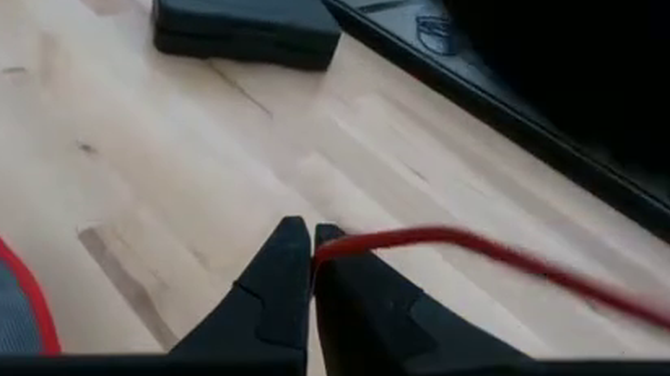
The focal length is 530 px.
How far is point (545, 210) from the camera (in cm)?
39.3
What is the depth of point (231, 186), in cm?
33.1
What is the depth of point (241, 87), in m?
0.423
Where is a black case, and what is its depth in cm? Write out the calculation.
Pixel: (221, 20)
Edges: (154, 10), (339, 39)
Apparent span = √((339 − 154)² + (39 − 10)²) = 187 px
Physical span ≈ 15.8 cm
Depth = focal length × physical span ÷ apparent span = 530 × 15.8 ÷ 187 = 44.8 cm
